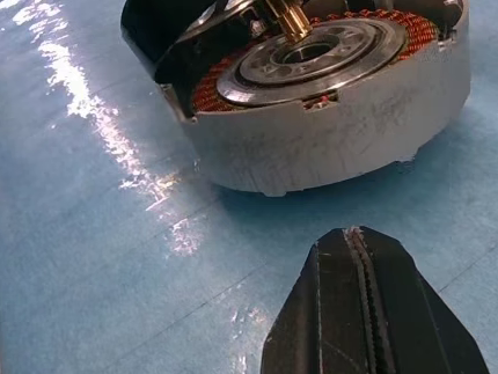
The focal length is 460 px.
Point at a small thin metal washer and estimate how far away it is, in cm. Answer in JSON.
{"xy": [345, 50], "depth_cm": 13.8}
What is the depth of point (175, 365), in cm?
11.7
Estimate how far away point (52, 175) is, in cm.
18.4
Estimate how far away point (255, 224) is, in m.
0.15
